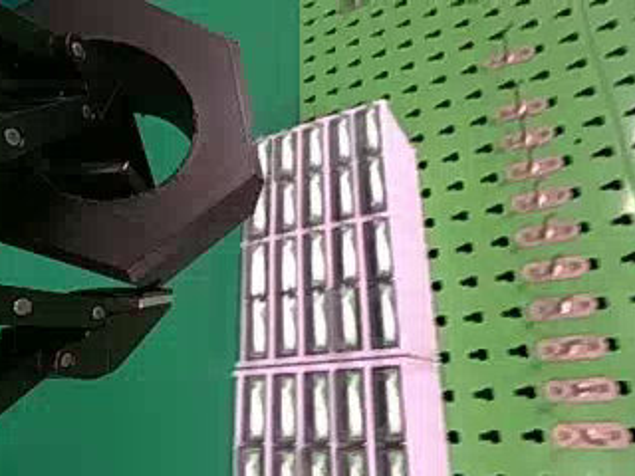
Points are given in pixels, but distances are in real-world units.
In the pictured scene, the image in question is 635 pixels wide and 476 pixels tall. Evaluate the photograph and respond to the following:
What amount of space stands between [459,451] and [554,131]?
0.455 meters

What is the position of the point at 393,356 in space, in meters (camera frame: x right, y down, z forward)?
(0.082, 0.126, 0.452)

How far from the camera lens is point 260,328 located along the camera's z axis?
53.8cm

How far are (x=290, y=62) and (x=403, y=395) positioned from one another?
2.208 feet

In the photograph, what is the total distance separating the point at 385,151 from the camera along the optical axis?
0.537 metres

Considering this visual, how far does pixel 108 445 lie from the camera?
0.383 m

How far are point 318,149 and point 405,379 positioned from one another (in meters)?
0.315

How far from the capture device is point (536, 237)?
55.7 centimetres

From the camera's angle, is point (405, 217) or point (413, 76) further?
point (413, 76)

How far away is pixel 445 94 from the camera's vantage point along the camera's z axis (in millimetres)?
694

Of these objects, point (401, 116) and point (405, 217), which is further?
point (401, 116)

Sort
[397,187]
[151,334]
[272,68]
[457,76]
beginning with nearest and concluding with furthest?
1. [151,334]
2. [397,187]
3. [457,76]
4. [272,68]

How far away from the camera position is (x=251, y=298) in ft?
1.832

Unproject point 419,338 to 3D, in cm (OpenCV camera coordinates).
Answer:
(12.3, 12.1, 50.8)

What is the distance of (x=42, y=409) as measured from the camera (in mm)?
346

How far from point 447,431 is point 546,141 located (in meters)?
0.422

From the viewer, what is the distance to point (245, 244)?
1.947 feet

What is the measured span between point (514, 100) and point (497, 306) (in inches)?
12.48

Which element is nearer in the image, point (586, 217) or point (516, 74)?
point (586, 217)

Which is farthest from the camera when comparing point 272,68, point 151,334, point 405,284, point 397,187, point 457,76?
point 272,68

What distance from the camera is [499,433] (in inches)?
20.13

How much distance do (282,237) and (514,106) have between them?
0.402 m

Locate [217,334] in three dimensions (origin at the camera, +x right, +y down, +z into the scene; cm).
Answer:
(-12.0, 11.7, 52.6)
